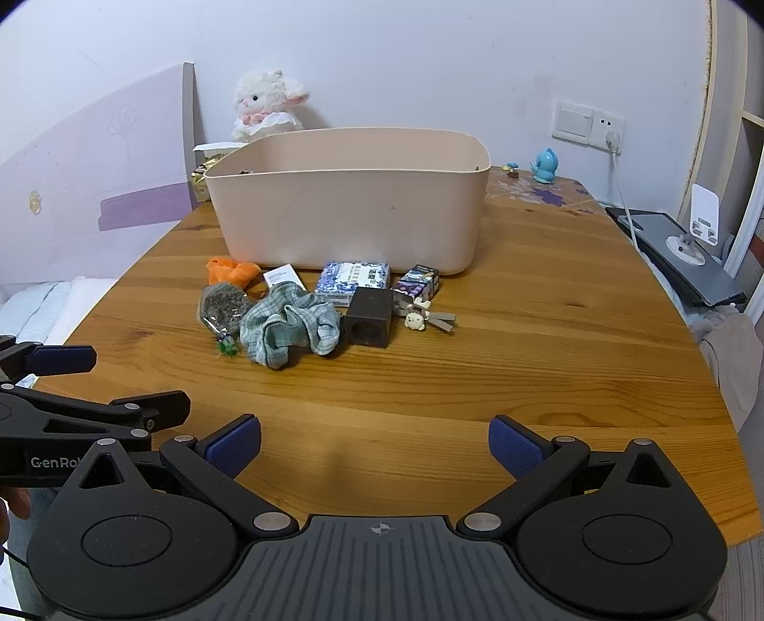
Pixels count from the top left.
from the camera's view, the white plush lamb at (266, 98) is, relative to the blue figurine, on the left.
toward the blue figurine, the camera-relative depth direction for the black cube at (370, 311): farther
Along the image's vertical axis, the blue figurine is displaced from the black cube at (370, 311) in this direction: up.
